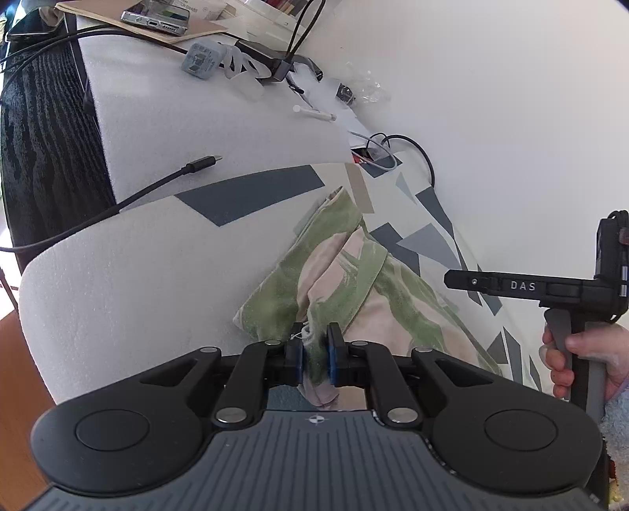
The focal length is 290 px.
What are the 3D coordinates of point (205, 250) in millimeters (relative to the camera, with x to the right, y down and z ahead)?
(-61, -5, 153)

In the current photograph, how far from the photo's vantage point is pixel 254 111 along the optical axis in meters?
0.23

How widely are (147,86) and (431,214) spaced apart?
46.0 cm

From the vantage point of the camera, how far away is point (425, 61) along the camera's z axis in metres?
0.43

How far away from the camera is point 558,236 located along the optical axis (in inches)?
16.80

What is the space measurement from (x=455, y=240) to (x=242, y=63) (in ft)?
1.45

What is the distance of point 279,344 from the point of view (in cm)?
10.5

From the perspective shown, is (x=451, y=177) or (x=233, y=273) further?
(x=451, y=177)

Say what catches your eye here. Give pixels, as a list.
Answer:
- phone [157,15]

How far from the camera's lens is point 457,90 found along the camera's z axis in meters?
0.43

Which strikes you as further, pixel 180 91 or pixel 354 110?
pixel 354 110

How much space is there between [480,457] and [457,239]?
52.3cm

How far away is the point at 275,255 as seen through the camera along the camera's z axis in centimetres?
18.7

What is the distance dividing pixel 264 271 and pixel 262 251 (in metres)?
0.01

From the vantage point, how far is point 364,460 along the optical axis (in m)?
0.05

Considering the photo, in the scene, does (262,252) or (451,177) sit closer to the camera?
(262,252)

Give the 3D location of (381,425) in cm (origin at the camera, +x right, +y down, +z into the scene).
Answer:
(1.4, 3.7, 5.6)

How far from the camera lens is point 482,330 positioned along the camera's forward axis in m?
0.36
